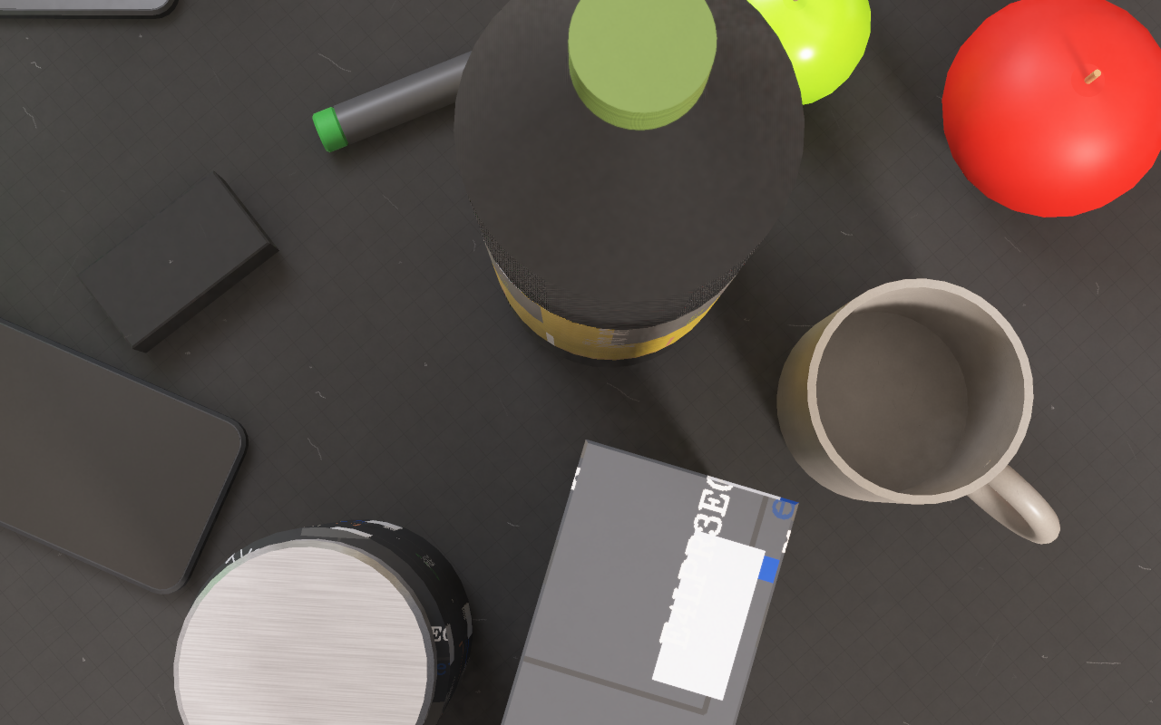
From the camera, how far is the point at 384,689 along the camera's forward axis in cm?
48.5

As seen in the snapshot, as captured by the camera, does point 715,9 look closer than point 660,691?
Yes

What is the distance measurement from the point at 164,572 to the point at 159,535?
1.4 centimetres

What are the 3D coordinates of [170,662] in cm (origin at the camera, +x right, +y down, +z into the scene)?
(-15.9, 11.6, 62.2)

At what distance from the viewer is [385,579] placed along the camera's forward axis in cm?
48.7

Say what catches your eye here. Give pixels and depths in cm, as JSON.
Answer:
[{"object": "mug", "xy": [915, 403], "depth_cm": 62.7}, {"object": "jar", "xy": [326, 632], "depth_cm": 48.6}]

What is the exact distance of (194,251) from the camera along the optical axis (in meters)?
0.613

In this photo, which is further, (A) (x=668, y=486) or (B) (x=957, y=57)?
(B) (x=957, y=57)

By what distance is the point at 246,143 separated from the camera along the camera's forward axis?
0.638m

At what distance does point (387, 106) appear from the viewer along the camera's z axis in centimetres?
62.3

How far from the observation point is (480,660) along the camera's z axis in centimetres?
62.3

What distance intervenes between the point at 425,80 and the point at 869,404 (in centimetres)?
21.4

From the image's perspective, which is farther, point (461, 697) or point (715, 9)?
point (461, 697)

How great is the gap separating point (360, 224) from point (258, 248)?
0.144 feet

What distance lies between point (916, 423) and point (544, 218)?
0.287 meters

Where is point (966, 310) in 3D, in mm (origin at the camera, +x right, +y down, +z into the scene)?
(136, -18, 566)

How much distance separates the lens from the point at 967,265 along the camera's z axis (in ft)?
2.084

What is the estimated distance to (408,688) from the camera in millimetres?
485
